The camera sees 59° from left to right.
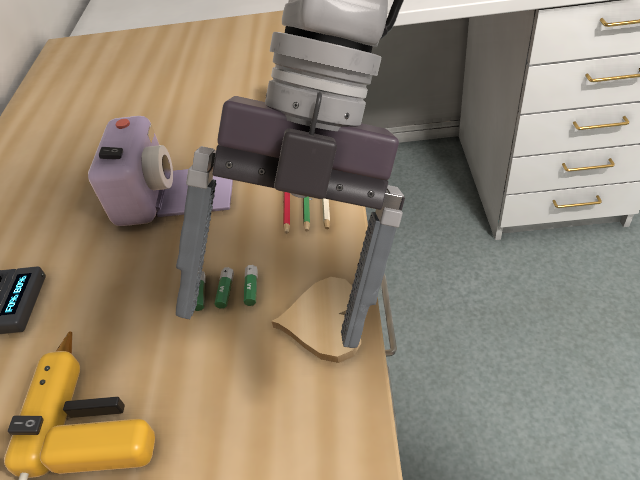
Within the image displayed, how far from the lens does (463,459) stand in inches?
49.85

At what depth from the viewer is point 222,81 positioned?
959 mm

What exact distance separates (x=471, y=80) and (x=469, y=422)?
106.2cm

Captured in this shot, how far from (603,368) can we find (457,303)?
0.389 meters

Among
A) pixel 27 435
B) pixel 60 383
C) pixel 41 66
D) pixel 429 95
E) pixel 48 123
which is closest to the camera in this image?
pixel 27 435

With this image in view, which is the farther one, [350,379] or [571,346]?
[571,346]

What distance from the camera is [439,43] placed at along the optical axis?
5.963 feet

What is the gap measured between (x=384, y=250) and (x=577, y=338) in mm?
1254

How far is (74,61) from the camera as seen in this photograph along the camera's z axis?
1070 mm

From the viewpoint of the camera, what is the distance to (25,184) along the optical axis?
81.7cm

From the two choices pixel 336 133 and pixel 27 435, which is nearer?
pixel 336 133

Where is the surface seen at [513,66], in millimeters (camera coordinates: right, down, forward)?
(472, -423, 1366)

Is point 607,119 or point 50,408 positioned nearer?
point 50,408

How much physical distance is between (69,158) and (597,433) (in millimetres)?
1233

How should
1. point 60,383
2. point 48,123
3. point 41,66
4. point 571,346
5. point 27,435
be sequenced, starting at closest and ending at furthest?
point 27,435 < point 60,383 < point 48,123 < point 41,66 < point 571,346

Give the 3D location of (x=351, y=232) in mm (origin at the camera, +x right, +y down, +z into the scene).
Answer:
(38, -9, 679)

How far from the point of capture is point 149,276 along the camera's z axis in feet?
2.182

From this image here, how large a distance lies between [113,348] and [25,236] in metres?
0.249

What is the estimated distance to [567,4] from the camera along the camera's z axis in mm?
1153

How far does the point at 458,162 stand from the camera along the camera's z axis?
6.471ft

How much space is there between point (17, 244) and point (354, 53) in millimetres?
590

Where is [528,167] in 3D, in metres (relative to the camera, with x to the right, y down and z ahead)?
(0.551, -0.192, 1.479)

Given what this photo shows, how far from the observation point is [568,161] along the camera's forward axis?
1.469 m
